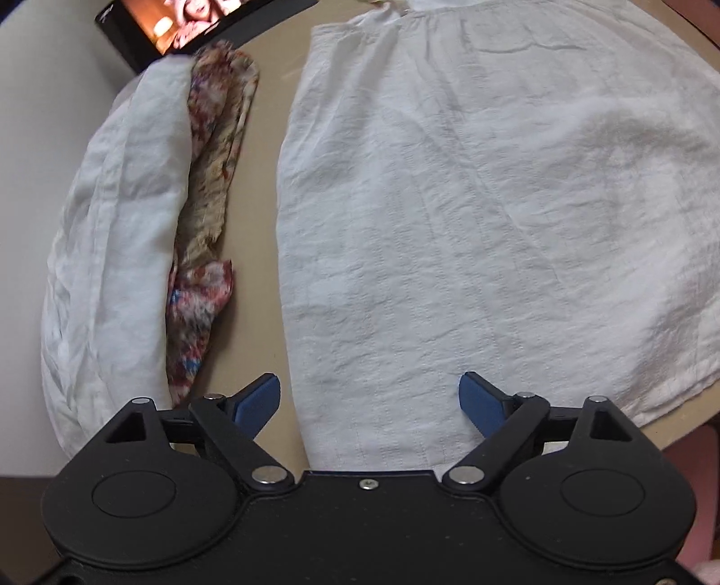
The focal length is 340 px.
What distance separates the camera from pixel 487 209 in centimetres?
17.1

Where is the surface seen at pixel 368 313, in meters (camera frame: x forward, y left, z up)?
(0.175, 0.000, -0.009)

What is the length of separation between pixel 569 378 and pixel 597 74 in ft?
0.761

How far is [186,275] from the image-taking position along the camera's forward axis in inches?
7.98

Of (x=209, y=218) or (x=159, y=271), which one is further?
(x=209, y=218)

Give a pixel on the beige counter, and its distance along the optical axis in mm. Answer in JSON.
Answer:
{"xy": [258, 341], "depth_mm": 193}

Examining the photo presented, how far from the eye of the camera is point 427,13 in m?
0.238

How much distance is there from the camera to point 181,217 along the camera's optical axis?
8.84 inches

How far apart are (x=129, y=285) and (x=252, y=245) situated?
89 mm

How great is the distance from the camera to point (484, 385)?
0.123 m

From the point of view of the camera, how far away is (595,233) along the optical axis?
151 mm

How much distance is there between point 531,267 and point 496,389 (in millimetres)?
73

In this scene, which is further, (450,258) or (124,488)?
(450,258)

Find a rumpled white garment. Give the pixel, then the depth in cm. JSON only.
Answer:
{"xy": [112, 251], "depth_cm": 17.4}

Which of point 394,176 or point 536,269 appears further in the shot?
point 394,176

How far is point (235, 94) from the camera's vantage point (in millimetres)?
263

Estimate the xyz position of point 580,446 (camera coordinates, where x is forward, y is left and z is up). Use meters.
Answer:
(0.061, -0.050, -0.035)

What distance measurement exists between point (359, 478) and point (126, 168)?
25.3cm

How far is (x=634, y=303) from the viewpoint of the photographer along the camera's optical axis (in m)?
0.134
